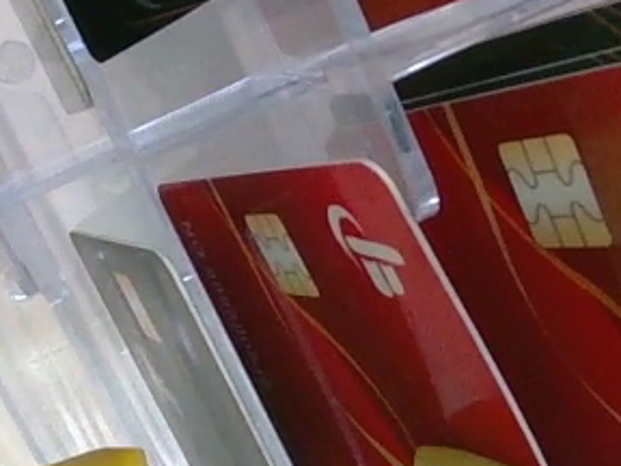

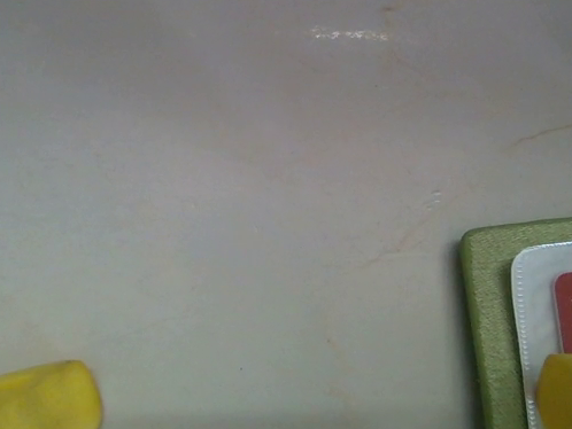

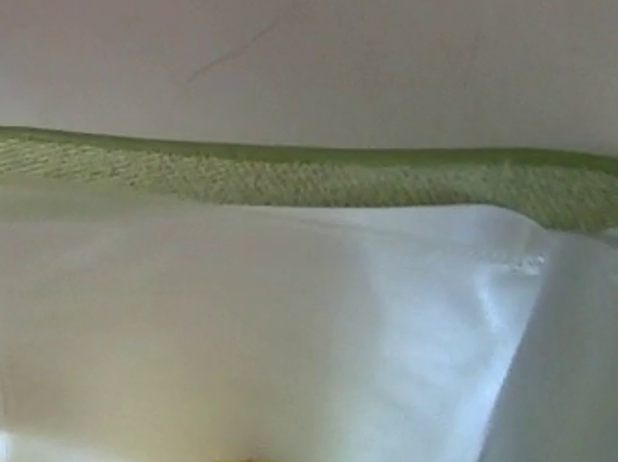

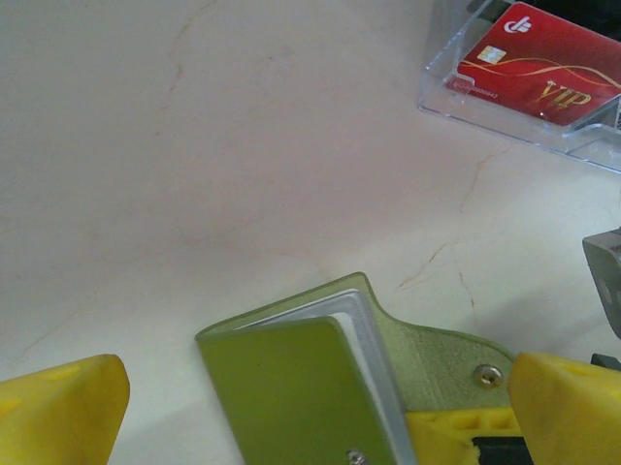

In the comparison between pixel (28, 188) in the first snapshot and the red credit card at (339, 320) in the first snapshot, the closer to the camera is the red credit card at (339, 320) in the first snapshot.
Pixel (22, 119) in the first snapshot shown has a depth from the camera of 15.8cm.
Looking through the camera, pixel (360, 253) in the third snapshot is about 10.8cm away.
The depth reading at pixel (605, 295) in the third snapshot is 8.8cm.
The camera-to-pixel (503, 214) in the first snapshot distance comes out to 8.5cm.
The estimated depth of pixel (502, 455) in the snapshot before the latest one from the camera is 10.4cm.
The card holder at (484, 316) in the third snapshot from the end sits 10.0cm from the camera.
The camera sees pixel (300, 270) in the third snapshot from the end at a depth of 10.0cm.
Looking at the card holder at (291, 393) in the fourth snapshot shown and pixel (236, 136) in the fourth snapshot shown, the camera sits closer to the card holder at (291, 393) in the fourth snapshot shown.
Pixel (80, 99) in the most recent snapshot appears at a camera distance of 16.4cm.
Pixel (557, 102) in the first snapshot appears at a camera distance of 7.4cm.
